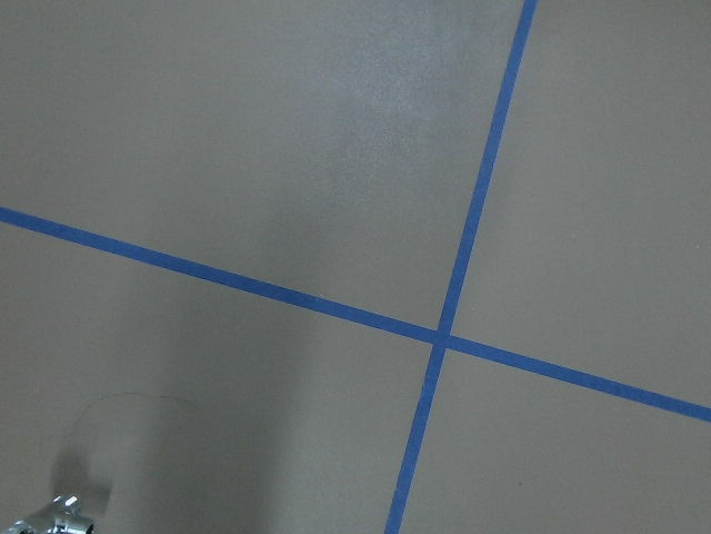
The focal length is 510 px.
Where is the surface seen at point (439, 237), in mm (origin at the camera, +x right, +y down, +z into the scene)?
(63, -21, 388)

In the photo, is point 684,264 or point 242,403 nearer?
point 242,403

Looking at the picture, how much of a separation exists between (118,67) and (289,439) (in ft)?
0.995

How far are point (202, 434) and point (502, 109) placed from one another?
13.05 inches

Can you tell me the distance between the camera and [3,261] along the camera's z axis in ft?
1.190

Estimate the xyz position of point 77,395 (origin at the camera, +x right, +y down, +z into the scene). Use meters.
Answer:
(-0.194, 0.091, 0.357)

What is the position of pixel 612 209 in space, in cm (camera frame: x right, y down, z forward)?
(20.1, -4.3, 40.1)

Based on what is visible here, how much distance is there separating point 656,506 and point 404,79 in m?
0.374

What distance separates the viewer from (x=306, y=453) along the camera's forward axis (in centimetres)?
36.5

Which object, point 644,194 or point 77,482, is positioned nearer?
point 77,482

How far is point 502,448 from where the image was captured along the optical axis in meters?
0.375

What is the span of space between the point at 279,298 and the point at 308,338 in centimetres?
3.6

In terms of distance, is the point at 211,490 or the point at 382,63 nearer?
the point at 211,490

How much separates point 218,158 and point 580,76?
0.962ft

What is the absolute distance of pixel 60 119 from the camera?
0.377 meters

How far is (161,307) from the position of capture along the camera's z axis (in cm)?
36.8

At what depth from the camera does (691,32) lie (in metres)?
0.422

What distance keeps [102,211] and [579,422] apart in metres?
0.383

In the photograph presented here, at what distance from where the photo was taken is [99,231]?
0.370m

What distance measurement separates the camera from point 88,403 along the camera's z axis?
14.06 inches

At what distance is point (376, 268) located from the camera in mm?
382
